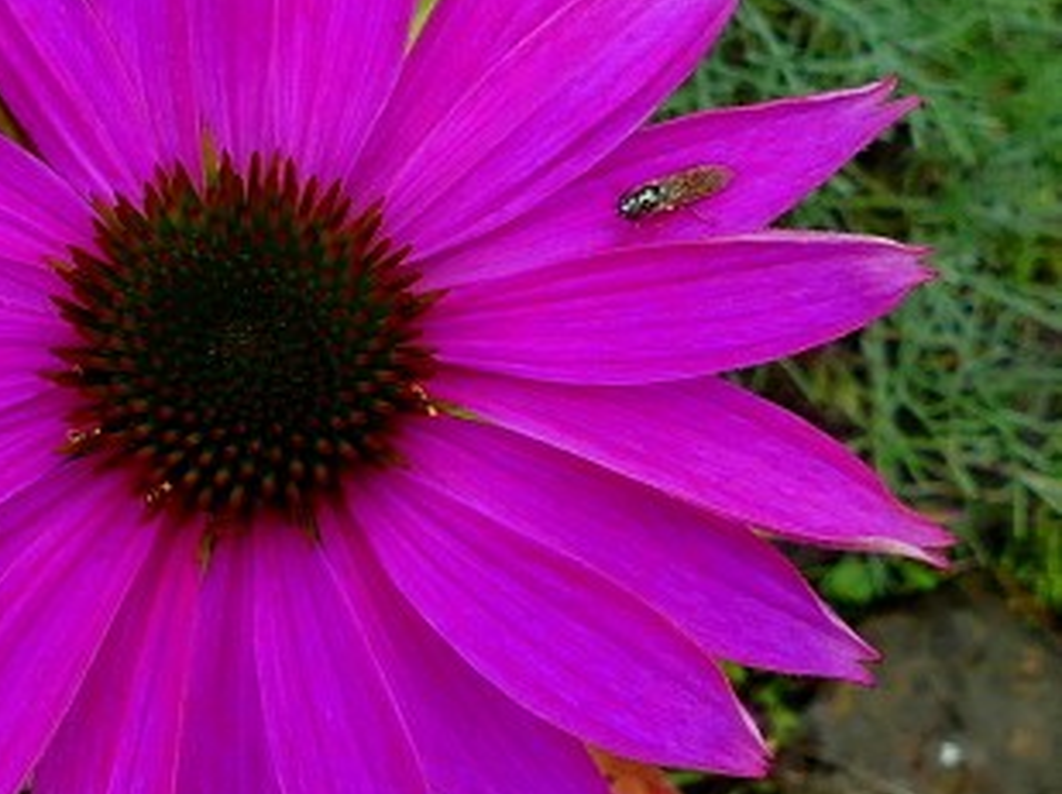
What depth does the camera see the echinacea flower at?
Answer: 226 mm
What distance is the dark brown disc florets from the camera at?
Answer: 228 mm
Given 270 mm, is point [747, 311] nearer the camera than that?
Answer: yes
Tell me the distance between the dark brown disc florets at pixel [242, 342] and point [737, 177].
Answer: 42 mm
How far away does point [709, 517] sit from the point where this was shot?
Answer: 210 mm
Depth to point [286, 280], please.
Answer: 227 mm
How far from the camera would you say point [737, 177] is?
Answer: 211 mm
